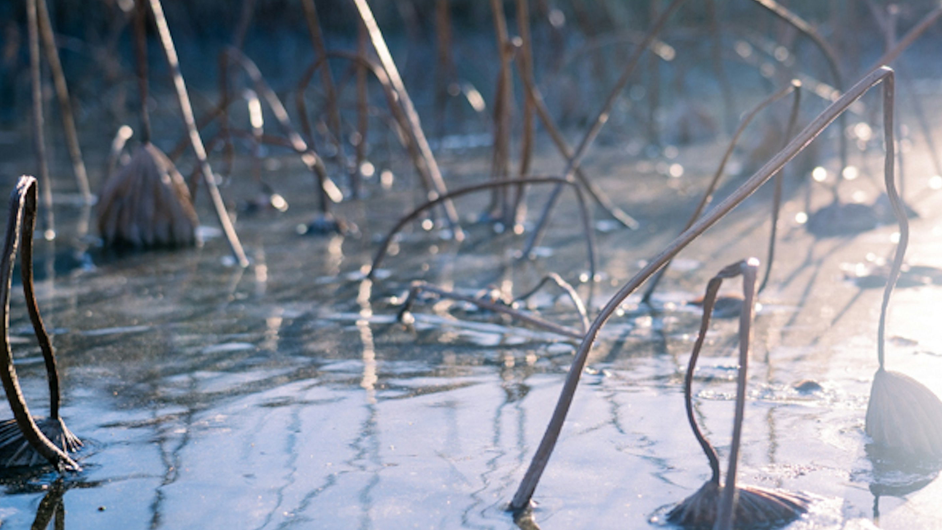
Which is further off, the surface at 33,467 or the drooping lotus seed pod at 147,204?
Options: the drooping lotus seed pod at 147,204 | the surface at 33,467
the drooping lotus seed pod at 147,204
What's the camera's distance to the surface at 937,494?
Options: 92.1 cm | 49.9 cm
92.1 cm
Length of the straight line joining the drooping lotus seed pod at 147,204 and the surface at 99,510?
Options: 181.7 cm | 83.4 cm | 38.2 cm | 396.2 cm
83.4 cm
